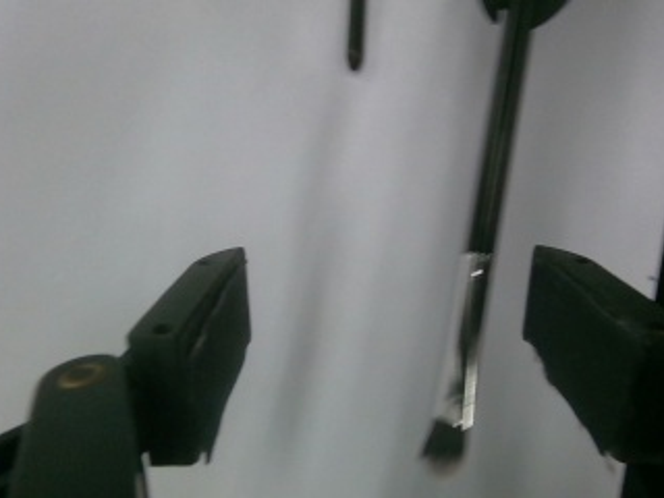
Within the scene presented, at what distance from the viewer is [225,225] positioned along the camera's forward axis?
171mm

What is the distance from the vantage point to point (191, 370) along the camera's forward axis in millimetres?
68

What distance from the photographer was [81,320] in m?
0.162

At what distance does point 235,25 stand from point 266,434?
0.161 metres

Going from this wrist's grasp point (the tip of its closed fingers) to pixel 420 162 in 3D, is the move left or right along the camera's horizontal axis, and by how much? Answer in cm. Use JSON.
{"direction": "right", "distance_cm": 2.3}

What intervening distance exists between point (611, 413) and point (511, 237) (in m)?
0.113

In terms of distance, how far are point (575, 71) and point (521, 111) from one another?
33 mm

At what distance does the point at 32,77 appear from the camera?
0.177 m

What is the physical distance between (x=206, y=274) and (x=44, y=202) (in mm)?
119

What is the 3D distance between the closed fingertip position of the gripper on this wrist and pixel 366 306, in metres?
0.057

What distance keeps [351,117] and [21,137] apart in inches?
4.97

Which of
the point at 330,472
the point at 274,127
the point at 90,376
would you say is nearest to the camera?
the point at 90,376

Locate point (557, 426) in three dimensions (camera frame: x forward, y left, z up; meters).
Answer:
(0.165, -0.084, -0.066)

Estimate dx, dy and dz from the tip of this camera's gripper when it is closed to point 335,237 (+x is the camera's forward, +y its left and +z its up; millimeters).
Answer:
(60, 12, 12)

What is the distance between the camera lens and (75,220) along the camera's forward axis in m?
0.168

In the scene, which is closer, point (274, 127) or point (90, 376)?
point (90, 376)

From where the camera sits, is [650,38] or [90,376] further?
[650,38]

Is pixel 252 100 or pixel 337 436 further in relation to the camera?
pixel 252 100

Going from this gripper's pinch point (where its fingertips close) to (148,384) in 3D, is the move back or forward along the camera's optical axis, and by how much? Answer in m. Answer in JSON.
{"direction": "back", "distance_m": 0.046}

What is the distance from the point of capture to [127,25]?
0.184 m

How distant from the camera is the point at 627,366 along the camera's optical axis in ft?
0.222

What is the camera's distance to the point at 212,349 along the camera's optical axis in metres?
0.076

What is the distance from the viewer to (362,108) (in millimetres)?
184

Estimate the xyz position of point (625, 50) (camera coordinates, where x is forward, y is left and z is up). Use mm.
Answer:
(196, -132, 89)

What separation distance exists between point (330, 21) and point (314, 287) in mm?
112

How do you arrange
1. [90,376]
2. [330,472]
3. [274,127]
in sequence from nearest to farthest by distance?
[90,376]
[330,472]
[274,127]

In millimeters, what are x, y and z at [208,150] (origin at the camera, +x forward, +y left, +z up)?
(176, 48, 38)
